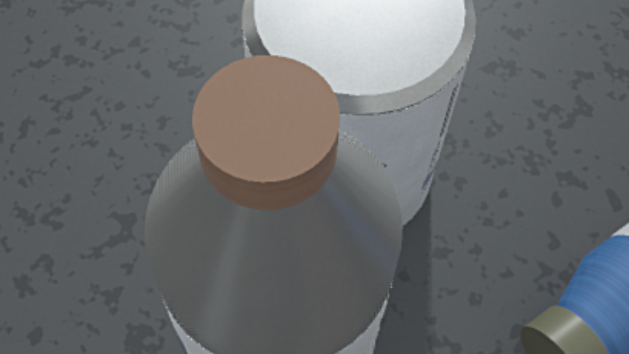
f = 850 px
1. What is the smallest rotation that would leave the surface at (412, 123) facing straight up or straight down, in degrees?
approx. 90 degrees
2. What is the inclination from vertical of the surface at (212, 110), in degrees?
approx. 90 degrees
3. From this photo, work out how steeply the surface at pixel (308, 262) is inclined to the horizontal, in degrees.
approx. 60 degrees
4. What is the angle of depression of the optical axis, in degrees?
approx. 63 degrees
